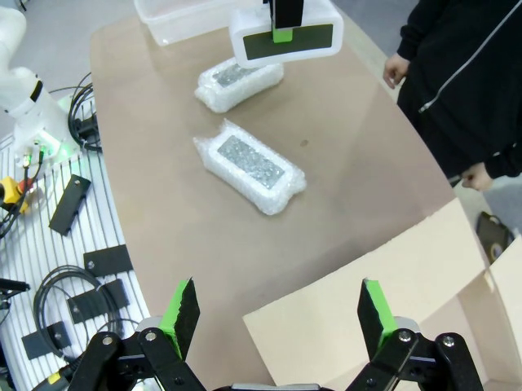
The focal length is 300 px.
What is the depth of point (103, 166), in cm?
66.4
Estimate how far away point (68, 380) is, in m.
0.45
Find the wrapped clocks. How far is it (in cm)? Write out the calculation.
Position in the image: (253, 167)
Edges: (213, 138), (290, 197)
Size in the image = √((290 − 213)² + (197 − 138)²) = 97 px
True size ≈ 15.7 cm
Depth = focal length × true size / size in the image = 300 × 15.7 / 97 = 48.6 cm
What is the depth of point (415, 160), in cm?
52.3
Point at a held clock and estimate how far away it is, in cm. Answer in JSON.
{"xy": [314, 37], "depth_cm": 30.9}
